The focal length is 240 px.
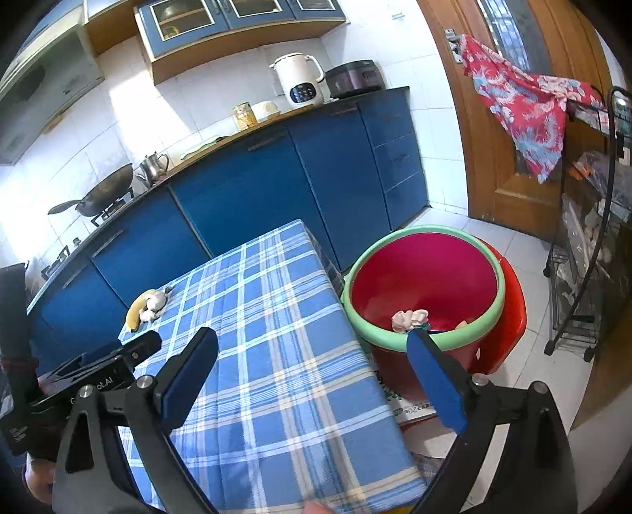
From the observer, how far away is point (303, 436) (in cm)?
18.5

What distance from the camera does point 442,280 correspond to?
42.3 centimetres

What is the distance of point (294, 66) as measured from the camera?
819 millimetres

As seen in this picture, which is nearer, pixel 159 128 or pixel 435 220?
pixel 159 128

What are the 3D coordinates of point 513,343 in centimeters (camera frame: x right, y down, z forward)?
(29.9, 12.3, 25.6)

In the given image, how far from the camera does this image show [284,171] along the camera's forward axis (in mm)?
855

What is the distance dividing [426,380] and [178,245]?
82.8 centimetres

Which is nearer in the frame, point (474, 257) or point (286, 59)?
point (474, 257)

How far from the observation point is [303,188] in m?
0.920

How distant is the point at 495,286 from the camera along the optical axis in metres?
0.271

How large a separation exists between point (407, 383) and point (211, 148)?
0.825 metres

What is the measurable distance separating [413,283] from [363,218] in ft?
2.417

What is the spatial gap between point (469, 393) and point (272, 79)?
1570 millimetres

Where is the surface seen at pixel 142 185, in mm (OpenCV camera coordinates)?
(-872, -386, 960)

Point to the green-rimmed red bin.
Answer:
[427,285]

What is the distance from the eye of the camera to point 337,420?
0.189 metres

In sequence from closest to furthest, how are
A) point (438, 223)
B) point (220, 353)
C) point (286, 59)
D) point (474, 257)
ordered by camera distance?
point (220, 353) → point (474, 257) → point (286, 59) → point (438, 223)

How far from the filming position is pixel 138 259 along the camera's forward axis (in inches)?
26.03
